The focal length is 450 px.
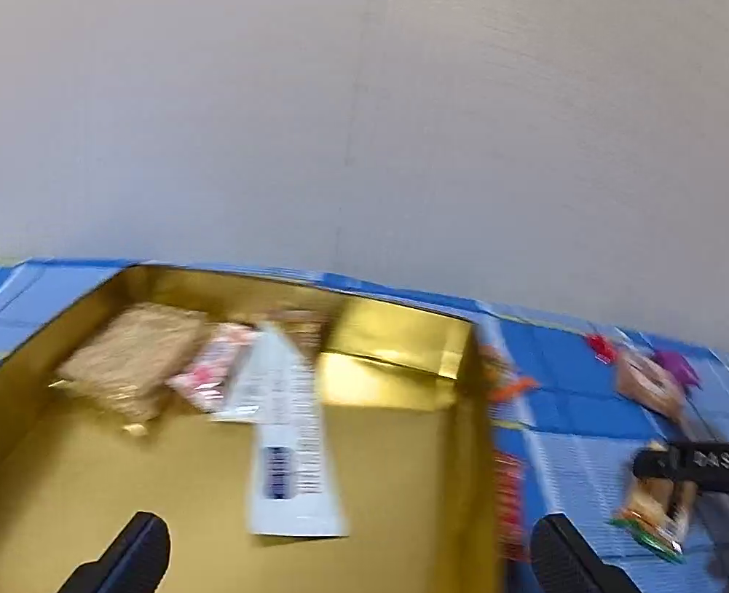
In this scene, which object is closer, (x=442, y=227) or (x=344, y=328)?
(x=344, y=328)

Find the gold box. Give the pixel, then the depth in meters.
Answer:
(488, 533), 0.152 meters

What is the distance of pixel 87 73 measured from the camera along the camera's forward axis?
381 mm

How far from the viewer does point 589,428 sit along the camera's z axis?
0.290m

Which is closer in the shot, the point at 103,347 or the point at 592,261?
the point at 103,347

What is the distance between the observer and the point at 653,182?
0.442m

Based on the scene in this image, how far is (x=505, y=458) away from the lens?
0.825 ft

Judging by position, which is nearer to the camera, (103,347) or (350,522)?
(350,522)

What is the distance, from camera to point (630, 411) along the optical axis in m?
0.319

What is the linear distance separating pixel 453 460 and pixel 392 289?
0.274 meters

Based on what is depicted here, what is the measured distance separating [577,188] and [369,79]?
24.9 centimetres

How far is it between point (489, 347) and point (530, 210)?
18.6cm

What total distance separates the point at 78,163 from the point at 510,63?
474 mm

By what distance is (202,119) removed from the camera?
41.9 cm

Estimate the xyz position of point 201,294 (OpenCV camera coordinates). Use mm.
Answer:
(-127, -5, 337)

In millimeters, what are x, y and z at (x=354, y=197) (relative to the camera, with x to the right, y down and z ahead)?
(-10, -104, 463)

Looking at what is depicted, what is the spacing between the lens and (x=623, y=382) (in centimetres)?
34.2

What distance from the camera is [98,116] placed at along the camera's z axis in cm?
40.4
